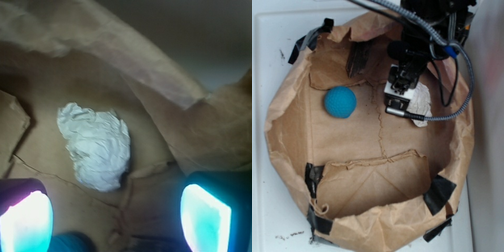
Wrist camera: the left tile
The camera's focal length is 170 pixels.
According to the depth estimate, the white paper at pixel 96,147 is 3.9 inches from the camera.
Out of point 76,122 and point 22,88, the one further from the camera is point 22,88.
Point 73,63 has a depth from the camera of 5.7 inches.
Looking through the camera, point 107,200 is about 5.4 inches away.
